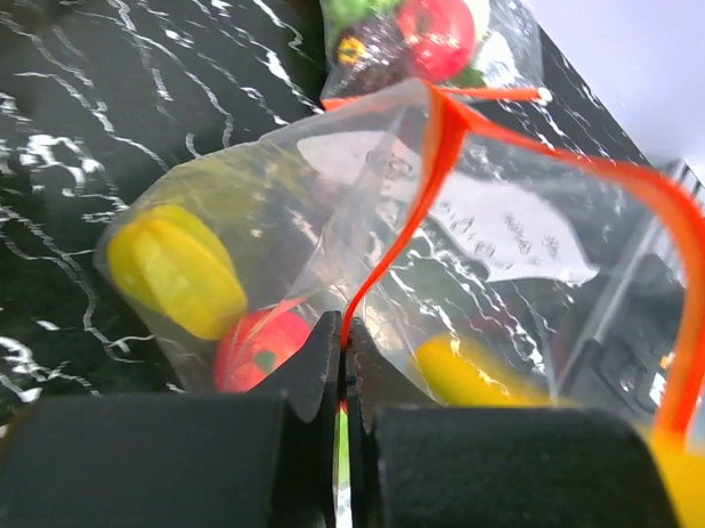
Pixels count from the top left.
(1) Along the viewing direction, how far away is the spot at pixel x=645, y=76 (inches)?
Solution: 23.9 in
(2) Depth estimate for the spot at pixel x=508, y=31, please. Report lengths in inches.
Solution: 18.2 in
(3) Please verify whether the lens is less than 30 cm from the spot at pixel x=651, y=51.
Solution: nope
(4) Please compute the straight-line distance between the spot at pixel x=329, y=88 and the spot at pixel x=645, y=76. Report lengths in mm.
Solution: 498 mm
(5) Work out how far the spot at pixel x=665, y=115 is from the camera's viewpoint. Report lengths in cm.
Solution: 62.5 cm
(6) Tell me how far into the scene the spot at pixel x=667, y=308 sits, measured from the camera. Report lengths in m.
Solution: 0.499 m
